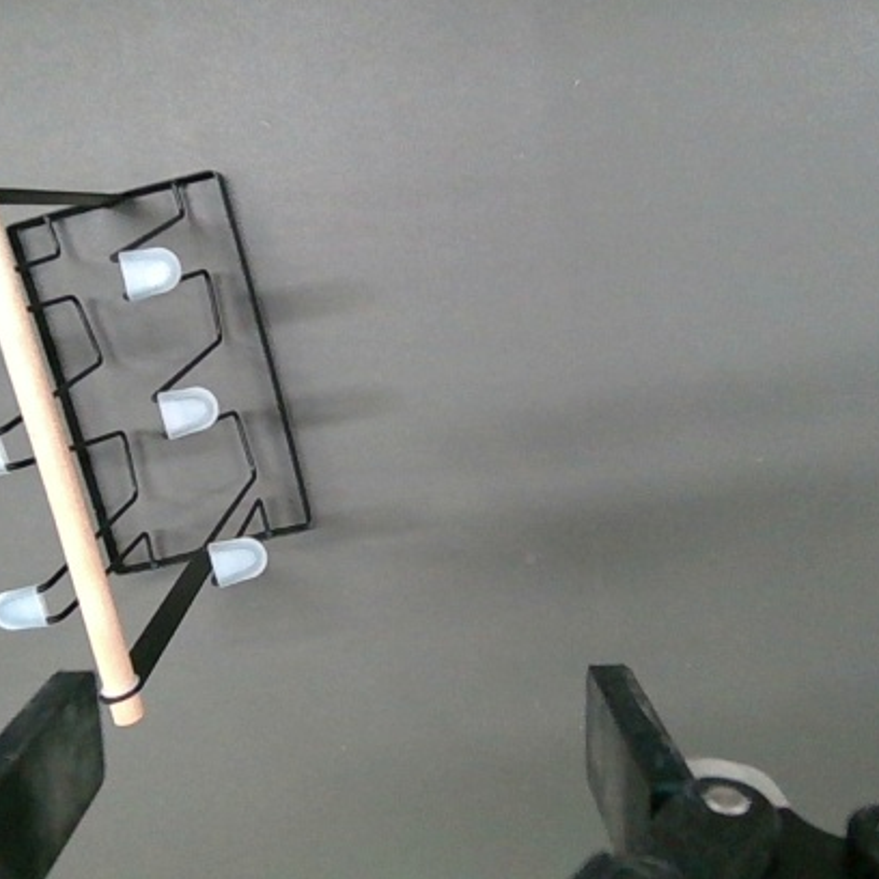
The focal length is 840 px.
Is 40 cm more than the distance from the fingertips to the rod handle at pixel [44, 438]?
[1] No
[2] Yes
2
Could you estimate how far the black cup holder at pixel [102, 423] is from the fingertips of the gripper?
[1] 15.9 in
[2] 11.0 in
1
